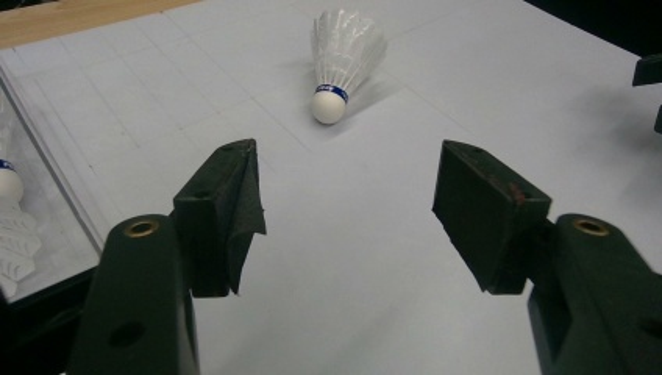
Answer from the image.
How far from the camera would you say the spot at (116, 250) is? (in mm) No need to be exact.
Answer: The camera is 68 millimeters from the spot at (116, 250).
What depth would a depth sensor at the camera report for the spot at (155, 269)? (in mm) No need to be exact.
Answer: Roughly 64 millimeters.
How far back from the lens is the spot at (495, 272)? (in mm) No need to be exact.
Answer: It's roughly 86 millimeters from the lens.
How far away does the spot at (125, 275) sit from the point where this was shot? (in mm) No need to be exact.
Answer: It's 62 millimeters away.
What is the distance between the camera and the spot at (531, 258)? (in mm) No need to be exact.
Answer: 83 millimeters or so.
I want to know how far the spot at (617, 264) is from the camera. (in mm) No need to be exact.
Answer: Its depth is about 65 millimeters.
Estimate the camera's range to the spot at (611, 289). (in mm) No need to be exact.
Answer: 60 millimeters or so.
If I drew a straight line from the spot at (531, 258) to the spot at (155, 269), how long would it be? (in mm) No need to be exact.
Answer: Approximately 85 millimeters.
